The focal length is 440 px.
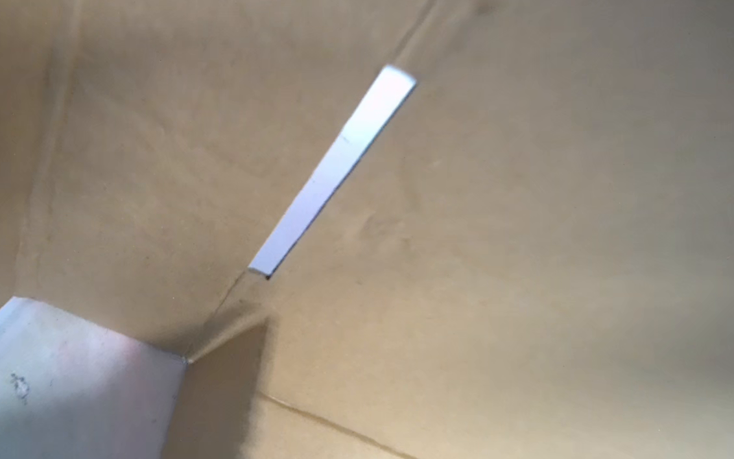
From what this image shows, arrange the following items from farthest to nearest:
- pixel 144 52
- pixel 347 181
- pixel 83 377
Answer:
pixel 83 377 → pixel 347 181 → pixel 144 52

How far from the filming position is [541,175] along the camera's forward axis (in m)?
0.09

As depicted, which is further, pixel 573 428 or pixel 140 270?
pixel 573 428

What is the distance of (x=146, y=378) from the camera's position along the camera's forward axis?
0.410 feet

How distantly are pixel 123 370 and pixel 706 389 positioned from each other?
0.518ft

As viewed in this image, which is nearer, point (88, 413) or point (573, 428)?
point (88, 413)

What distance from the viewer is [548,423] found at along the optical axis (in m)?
0.14

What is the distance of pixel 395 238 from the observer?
0.335ft

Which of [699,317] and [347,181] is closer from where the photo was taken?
[347,181]

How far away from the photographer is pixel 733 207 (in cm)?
9.7

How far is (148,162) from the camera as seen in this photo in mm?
85

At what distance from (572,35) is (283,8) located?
0.04 metres

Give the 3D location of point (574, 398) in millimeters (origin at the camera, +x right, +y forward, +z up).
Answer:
(55, 137, -44)

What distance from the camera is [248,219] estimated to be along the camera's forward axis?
0.320 feet

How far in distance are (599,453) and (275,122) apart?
0.465 ft

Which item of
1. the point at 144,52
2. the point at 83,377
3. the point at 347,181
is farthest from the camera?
the point at 83,377

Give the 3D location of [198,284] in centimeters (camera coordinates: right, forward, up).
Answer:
(-4.6, 11.1, -1.4)

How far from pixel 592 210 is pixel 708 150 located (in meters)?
0.02

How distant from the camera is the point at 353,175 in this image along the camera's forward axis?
92mm

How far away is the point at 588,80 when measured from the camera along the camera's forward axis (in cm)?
8.2

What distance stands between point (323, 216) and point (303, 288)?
0.077 ft

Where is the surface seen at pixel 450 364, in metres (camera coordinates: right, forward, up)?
(0.021, 0.129, -0.035)

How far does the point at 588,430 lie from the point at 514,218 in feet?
0.27
